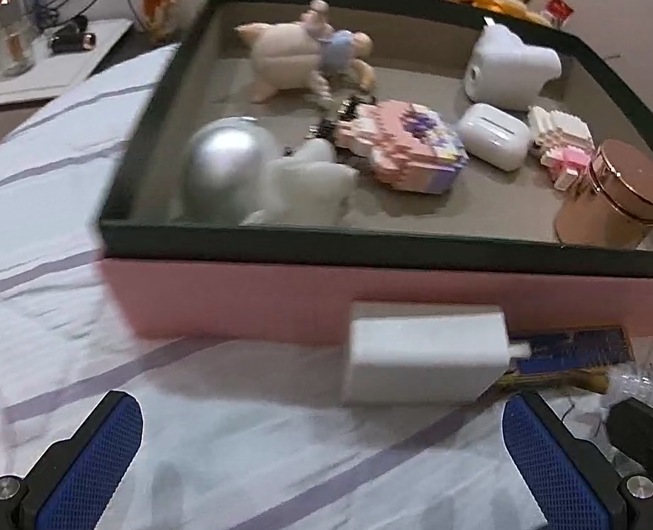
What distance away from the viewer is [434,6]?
0.265m

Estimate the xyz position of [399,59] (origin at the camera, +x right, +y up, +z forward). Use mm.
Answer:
(54, 150, 292)

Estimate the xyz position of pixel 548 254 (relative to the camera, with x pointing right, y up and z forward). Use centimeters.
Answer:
(6.9, 0.3, 12.4)

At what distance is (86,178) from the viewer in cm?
19.4

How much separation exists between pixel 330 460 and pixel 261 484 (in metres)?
0.024

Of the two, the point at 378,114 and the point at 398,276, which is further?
the point at 378,114

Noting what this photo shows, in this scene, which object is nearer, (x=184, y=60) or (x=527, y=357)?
(x=527, y=357)

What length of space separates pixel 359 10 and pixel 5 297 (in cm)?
27.6

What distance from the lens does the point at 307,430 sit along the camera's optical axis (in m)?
0.137

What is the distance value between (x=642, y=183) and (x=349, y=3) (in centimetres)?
21.9

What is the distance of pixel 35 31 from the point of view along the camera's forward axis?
0.862 meters

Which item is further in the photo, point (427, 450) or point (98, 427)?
point (427, 450)

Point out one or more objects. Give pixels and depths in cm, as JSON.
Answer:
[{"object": "bed", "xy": [202, 511], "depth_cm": 11.5}]

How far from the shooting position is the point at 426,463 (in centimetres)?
13.4

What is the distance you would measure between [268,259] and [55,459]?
0.247 feet

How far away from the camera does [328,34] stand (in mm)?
235

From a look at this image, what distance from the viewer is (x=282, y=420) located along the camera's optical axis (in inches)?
5.42

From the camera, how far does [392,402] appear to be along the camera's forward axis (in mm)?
142
